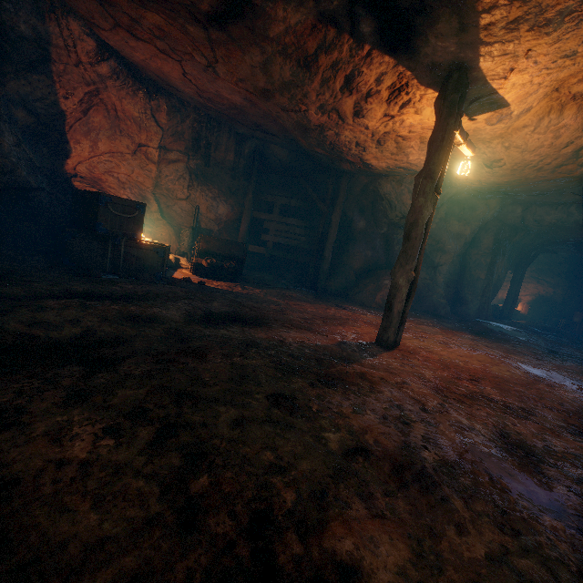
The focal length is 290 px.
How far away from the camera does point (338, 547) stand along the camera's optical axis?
1.42 meters

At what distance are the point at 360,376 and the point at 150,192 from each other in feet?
35.1

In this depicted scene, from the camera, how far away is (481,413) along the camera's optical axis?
3.37 m

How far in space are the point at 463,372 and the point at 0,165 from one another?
10149 mm

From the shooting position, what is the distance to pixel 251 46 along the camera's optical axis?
16.2 feet

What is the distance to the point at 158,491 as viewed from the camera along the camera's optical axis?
4.79 ft

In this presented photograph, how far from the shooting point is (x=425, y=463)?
7.02 feet

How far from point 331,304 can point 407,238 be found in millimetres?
4099

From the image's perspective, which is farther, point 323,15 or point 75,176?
point 75,176

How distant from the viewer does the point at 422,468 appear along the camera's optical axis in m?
2.06

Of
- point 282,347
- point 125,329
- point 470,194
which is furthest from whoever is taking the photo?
point 470,194

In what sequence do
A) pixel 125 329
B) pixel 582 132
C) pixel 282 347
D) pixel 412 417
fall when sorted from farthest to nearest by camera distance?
pixel 582 132 → pixel 282 347 → pixel 125 329 → pixel 412 417

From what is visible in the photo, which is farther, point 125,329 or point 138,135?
point 138,135

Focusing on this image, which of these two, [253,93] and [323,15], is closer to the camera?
[323,15]

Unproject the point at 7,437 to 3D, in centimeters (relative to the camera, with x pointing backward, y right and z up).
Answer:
(-162, -158, -81)

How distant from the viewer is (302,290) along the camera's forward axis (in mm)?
9977

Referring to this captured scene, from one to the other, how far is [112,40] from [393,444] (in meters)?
9.35

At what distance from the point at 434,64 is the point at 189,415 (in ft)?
20.5

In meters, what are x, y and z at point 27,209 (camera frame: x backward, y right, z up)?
(-7.34, -6.64, 2.08)

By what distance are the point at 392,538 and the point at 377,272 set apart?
10389mm

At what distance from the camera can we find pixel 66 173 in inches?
337

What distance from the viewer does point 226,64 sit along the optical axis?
552 cm

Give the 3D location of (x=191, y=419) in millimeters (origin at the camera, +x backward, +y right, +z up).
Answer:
(-1968, -673, -864)
